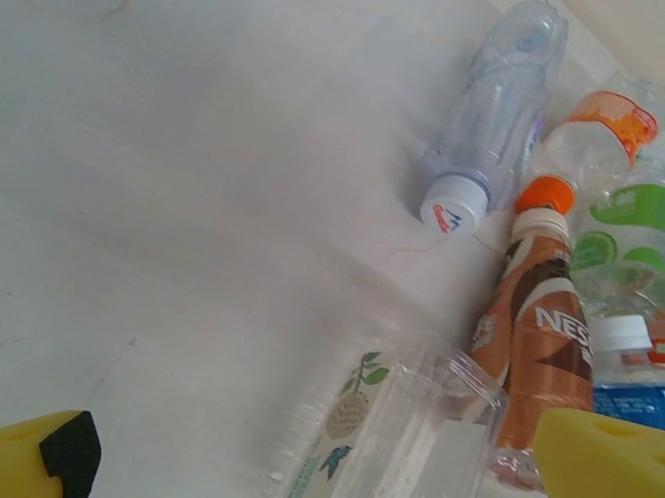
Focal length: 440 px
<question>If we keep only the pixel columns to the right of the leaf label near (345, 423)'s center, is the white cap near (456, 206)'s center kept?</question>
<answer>yes</answer>
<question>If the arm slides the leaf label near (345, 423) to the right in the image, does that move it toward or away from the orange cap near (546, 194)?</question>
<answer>toward</answer>
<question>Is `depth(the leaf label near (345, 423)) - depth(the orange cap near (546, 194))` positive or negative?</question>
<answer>negative</answer>
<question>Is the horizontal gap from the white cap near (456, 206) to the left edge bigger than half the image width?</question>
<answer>yes</answer>
